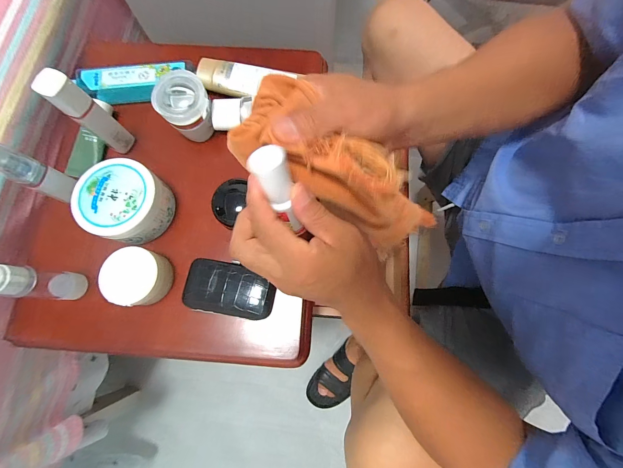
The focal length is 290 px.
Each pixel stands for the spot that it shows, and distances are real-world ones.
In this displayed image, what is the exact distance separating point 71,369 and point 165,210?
0.381 metres

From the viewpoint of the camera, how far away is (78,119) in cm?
33.2

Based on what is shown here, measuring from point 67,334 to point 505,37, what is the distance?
578mm

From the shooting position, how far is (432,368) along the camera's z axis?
0.262 metres

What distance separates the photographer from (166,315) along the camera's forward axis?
358mm

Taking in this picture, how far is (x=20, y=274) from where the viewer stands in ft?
0.951

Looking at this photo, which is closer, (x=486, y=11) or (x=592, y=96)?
(x=592, y=96)

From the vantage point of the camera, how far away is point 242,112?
0.395 meters

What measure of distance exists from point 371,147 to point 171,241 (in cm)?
28.9

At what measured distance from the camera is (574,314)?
0.225m

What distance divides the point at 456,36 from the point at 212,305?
0.549m

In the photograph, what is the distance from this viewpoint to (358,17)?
1.149 m

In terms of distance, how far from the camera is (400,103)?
0.242m

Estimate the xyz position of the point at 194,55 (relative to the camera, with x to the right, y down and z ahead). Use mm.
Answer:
(-180, -275, 443)

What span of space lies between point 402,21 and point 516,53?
0.249m

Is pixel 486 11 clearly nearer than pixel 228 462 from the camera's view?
No

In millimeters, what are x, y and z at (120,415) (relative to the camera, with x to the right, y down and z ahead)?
(-484, 461, 730)

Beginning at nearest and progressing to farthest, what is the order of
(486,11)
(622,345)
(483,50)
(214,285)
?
1. (622,345)
2. (483,50)
3. (214,285)
4. (486,11)

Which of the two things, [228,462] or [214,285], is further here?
[228,462]

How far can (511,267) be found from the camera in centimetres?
29.8

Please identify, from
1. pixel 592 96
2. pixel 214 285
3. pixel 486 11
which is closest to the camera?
pixel 592 96

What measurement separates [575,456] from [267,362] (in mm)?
285

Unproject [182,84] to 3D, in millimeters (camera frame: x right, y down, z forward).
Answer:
(-165, -191, 367)
